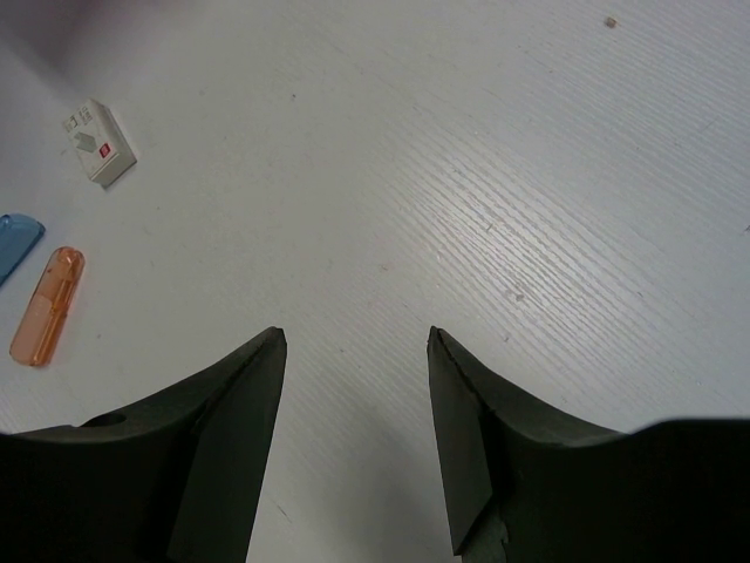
The breadth of the white eraser block seen at (106, 155) is about 3.3 centimetres.
The camera sees the white eraser block seen at (106, 155) at a depth of 31.0 centimetres.
The photo places the orange marker seen at (38, 334) at a depth of 31.2 centimetres.
Straight-line distance, the orange marker seen at (38, 334) to the white eraser block seen at (106, 155): 13.2 centimetres.
At full length, the white eraser block seen at (106, 155) measures close to 5.7 centimetres.
